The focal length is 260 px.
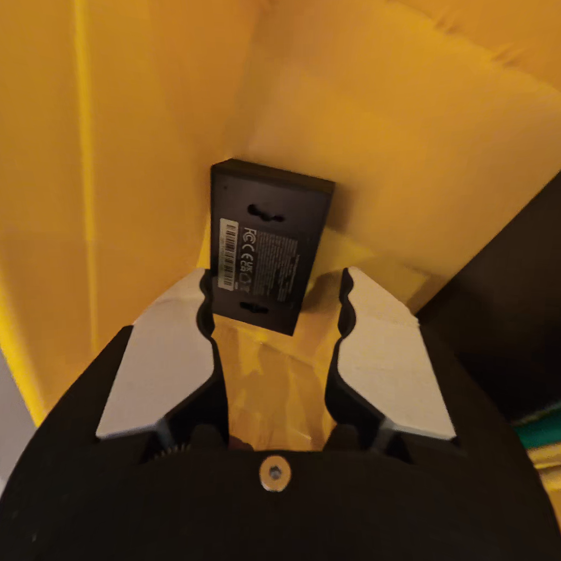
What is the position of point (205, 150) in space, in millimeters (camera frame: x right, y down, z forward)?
(-32, -55, 114)

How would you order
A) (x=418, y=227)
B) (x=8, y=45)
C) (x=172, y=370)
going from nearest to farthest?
(x=8, y=45), (x=172, y=370), (x=418, y=227)

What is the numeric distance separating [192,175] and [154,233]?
0.03m

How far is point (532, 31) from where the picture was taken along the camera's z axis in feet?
0.31

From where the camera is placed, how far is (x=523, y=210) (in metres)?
0.12

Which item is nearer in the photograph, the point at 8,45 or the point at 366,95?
the point at 8,45

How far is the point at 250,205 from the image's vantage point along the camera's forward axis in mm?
120

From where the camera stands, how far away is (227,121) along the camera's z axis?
120mm

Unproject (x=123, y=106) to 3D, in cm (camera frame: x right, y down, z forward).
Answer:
(-4.0, -4.4, 6.7)

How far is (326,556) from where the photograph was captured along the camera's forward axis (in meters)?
0.04

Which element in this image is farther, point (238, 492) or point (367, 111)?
point (367, 111)

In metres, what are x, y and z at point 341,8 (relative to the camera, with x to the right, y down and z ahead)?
(0.022, -0.099, 0.100)

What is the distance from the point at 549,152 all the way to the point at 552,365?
8.5cm

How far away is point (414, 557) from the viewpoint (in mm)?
39

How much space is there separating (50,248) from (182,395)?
0.05 m

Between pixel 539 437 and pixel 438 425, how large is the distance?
0.04 m

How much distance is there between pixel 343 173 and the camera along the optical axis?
0.417 feet

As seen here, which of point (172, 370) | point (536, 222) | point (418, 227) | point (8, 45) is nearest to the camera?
point (8, 45)

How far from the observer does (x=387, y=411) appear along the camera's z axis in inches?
2.45

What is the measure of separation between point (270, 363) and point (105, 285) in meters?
0.12

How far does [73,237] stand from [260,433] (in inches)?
5.35

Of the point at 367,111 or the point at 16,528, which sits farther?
the point at 367,111

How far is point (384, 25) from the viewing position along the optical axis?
10.0cm
